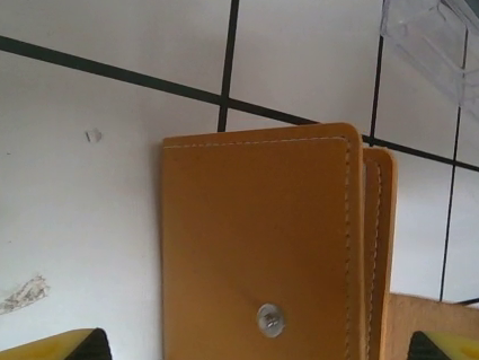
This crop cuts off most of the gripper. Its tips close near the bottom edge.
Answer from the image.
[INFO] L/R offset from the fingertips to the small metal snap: right: 0.4 cm
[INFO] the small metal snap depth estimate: 12.6 cm
